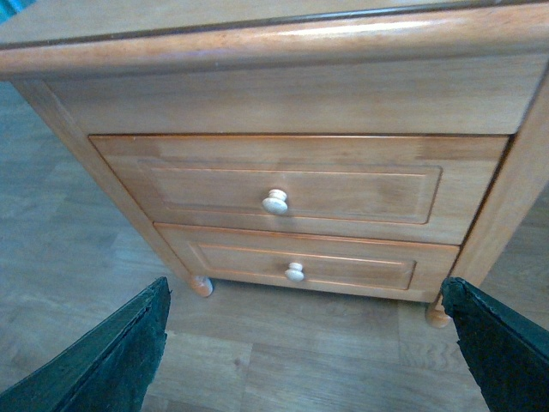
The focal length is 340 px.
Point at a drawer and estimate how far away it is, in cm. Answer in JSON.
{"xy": [344, 265], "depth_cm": 43.3}
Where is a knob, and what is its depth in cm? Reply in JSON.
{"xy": [273, 203], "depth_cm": 32.9}
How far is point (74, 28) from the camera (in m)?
0.26
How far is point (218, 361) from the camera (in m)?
0.58
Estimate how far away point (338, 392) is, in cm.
52.3
